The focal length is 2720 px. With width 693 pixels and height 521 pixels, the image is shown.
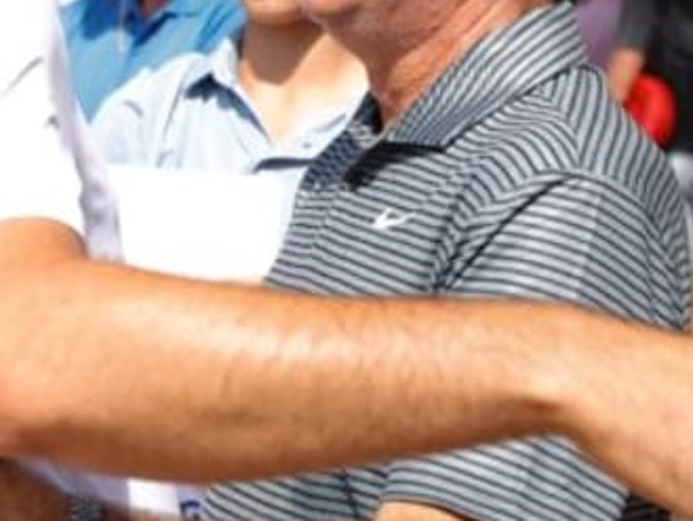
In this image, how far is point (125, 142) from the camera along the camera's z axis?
480cm

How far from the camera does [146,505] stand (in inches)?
95.2

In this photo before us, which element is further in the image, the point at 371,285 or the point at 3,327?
the point at 371,285

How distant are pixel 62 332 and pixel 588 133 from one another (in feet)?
2.92

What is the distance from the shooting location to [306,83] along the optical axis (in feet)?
15.6

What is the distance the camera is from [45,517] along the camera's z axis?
2.14 metres

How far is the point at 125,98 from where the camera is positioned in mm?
4893

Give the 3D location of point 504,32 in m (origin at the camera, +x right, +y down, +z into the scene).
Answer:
(0.16, -0.24, 2.83)

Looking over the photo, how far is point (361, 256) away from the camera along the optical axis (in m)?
2.72

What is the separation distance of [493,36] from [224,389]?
1.04 m

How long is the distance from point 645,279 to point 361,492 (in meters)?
0.35

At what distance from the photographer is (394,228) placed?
2.70 metres

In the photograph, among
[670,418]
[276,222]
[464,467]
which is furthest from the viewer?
[276,222]

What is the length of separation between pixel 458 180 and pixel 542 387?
82cm

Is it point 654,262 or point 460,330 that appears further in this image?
point 654,262

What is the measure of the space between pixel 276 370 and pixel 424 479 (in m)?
0.54

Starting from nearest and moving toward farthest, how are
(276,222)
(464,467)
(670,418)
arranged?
1. (670,418)
2. (464,467)
3. (276,222)

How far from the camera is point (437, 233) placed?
8.63 ft

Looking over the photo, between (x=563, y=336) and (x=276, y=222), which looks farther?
(x=276, y=222)

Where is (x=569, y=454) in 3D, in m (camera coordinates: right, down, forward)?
(0.19, 0.17, 2.39)

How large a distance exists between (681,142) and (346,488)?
7.51 metres

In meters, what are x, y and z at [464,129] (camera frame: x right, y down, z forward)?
(0.12, -0.13, 2.73)

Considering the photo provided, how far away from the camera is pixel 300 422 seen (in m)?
1.89
